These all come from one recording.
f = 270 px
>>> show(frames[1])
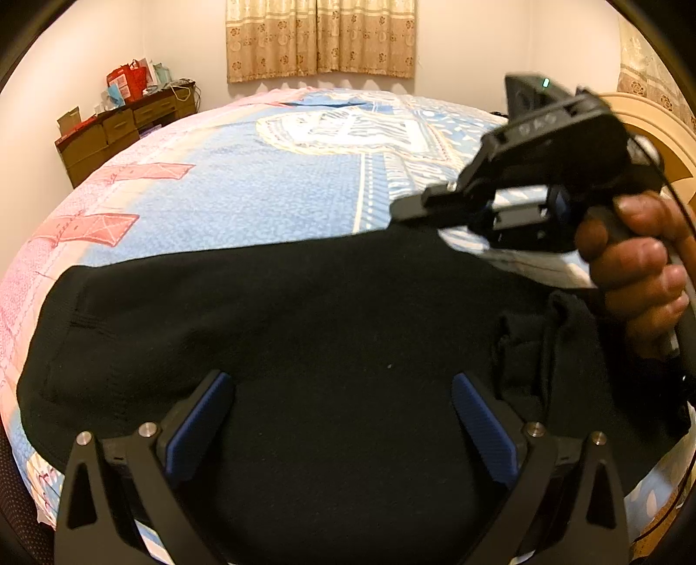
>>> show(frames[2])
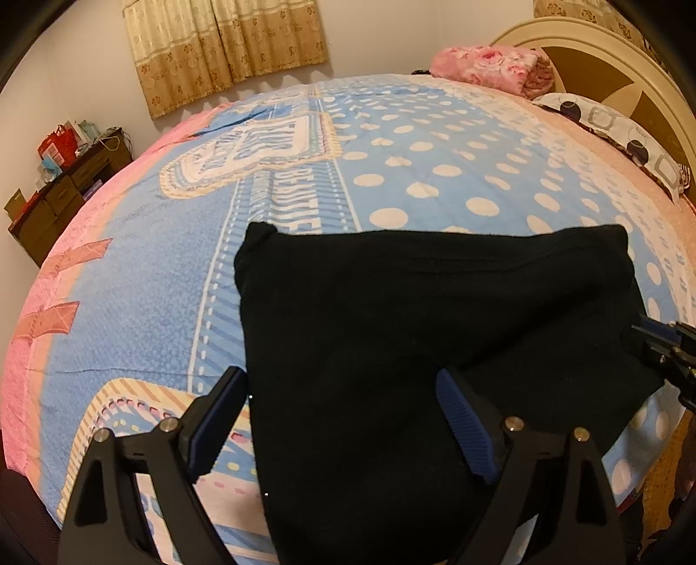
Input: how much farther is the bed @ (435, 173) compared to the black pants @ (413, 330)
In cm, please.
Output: roughly 13.9cm
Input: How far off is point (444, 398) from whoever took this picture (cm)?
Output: roughly 9.4cm
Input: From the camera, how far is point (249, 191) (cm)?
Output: roughly 27.1cm
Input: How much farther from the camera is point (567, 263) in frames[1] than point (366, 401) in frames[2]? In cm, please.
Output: 6.7cm
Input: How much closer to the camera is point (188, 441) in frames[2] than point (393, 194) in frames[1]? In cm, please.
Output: 16.0cm
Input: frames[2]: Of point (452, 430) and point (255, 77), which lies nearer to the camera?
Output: point (452, 430)
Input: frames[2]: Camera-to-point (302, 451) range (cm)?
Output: roughly 9.3cm
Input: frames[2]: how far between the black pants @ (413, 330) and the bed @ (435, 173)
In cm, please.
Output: roughly 21.4cm
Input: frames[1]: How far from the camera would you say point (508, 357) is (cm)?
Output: roughly 9.6cm
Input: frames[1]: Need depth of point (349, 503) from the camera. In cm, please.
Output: roughly 7.2cm
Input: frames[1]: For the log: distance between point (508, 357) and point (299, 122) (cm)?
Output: roughly 46.9cm
